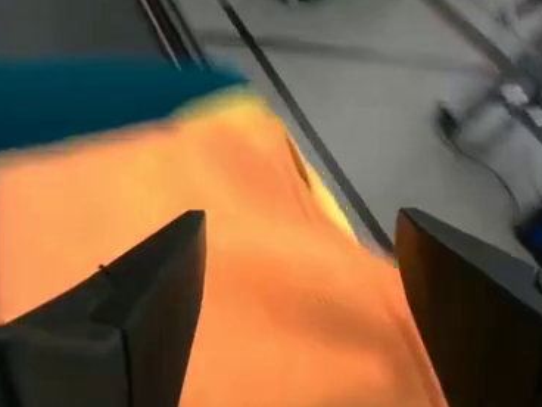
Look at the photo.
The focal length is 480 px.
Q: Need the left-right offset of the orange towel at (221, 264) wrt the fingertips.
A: left: 23 mm
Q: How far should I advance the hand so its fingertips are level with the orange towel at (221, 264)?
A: 58 mm
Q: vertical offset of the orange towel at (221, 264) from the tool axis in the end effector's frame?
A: down: 50 mm
